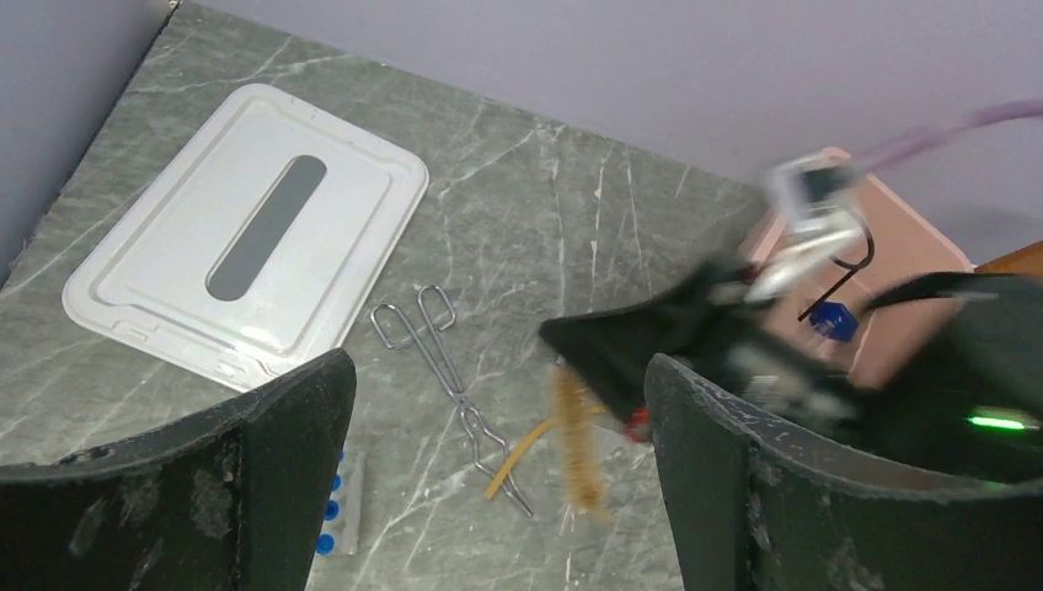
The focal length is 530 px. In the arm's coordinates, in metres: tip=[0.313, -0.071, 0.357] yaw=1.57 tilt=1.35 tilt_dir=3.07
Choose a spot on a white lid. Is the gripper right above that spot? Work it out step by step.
White lid: at (226, 277)
Going straight down, the gripper lands at: (386, 489)
Error right in the picture ~ -0.160 m
Error up in the picture ~ 0.166 m
Picture right, in the arm's axes = (cos(yaw), sin(yaw)) = (cos(1.57), sin(1.57)) = (0.001, 1.000)
Picture up, in the arm's axes = (-sin(yaw), cos(yaw)) = (-1.000, 0.001)
Move = error right * picture right + error up * picture up = -0.160 * (0.001, 1.000) + 0.166 * (-1.000, 0.001) = (-0.166, -0.160) m
New position = tip + move = (0.313, -0.071) + (-0.166, -0.160) = (0.147, -0.231) m
Distance to move = sqrt((-0.166)**2 + (-0.160)**2) = 0.231 m
Lined up (within 0.02 m)? 0.231 >= 0.02, so no
